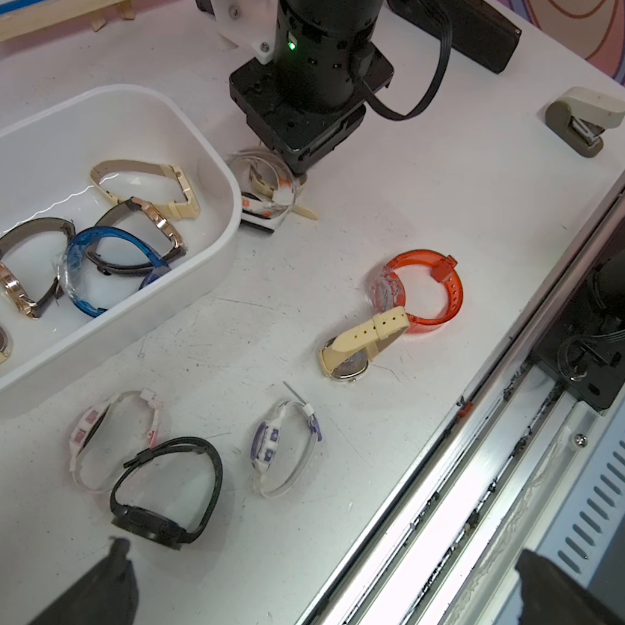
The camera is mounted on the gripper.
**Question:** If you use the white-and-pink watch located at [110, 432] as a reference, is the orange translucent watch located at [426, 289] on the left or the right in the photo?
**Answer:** Right

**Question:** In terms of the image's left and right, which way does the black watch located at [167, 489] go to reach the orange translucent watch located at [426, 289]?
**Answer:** Right

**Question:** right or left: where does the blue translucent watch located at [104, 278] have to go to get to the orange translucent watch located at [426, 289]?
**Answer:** Right

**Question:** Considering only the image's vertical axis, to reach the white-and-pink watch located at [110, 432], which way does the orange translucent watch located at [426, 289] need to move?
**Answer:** Down

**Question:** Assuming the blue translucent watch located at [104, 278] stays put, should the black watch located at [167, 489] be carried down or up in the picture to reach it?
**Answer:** Up

